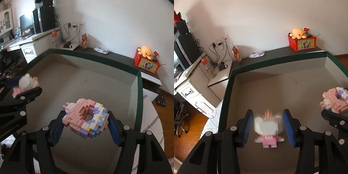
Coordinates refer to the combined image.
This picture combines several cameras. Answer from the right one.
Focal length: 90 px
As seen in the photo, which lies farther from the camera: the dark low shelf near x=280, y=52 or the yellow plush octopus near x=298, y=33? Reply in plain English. It would be the dark low shelf.
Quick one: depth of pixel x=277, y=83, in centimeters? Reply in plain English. 22.4 cm, roughly.
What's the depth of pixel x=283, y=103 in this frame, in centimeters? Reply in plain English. It's 18.0 cm away.
